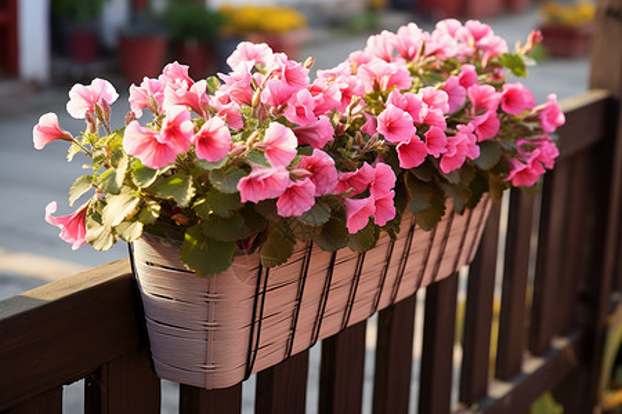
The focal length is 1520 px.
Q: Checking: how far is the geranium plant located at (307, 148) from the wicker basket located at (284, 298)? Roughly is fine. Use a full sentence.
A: The direct distance between the geranium plant located at (307, 148) and the wicker basket located at (284, 298) works out to 0.2 m.
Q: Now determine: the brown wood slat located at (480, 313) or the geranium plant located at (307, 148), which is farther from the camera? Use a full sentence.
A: Comparing the geranium plant located at (307, 148) and the brown wood slat located at (480, 313), the more distant object is the brown wood slat.
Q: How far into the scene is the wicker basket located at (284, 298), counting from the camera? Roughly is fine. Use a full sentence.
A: The wicker basket located at (284, 298) sits 1.9 m from the camera.
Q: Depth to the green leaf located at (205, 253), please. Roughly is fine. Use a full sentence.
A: The photo places the green leaf located at (205, 253) at a depth of 1.8 m.
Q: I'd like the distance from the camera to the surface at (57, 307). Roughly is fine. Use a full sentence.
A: The surface at (57, 307) is at a depth of 1.8 m.
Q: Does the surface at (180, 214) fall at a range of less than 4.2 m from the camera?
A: yes
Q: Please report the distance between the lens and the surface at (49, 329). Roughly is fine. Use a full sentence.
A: The camera is separated from the surface at (49, 329) by 1.8 m.
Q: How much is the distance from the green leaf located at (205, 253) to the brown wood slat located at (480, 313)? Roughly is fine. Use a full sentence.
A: The green leaf located at (205, 253) and the brown wood slat located at (480, 313) are 1.2 m apart.
